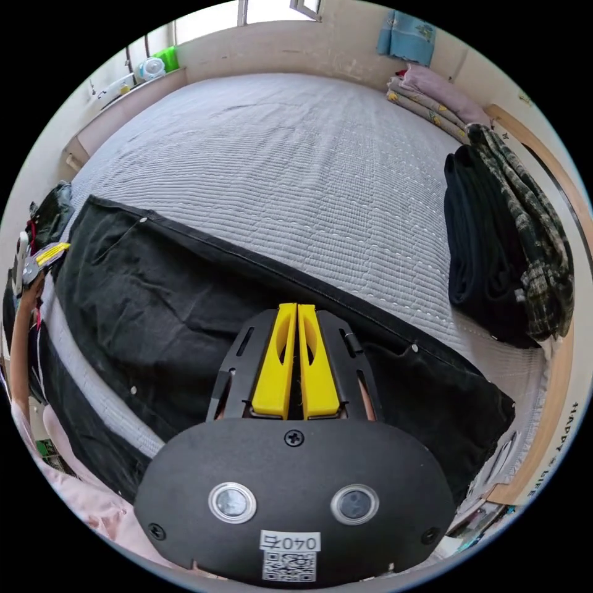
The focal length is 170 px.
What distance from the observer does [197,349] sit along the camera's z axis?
0.461 feet

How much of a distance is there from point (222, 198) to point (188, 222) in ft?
0.192

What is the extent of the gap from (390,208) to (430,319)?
0.171 metres

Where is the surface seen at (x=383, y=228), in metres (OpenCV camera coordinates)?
(0.119, -0.102, 0.210)

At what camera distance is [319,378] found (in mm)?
69

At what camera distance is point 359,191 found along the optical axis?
224 millimetres

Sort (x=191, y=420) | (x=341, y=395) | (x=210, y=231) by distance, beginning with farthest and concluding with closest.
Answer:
1. (x=210, y=231)
2. (x=191, y=420)
3. (x=341, y=395)

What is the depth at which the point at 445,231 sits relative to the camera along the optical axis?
217mm

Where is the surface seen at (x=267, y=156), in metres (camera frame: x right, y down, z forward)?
(-0.052, -0.250, 0.233)

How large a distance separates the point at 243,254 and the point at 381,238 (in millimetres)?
175

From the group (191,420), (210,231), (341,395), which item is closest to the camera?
(341,395)

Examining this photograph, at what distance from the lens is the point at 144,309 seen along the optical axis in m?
0.143

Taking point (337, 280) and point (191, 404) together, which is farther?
point (337, 280)

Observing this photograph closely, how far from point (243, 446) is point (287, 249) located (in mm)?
184

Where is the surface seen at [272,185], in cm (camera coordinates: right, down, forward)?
(-3.6, -16.9, 21.7)

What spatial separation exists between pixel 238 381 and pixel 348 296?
0.126m

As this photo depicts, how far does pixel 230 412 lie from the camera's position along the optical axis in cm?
5.4

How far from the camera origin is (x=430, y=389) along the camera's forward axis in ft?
0.478

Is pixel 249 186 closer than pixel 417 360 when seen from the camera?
No

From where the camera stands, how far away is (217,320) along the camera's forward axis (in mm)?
149

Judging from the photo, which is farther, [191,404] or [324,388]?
[191,404]

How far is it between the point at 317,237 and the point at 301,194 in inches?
2.95

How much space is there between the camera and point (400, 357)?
0.148 m
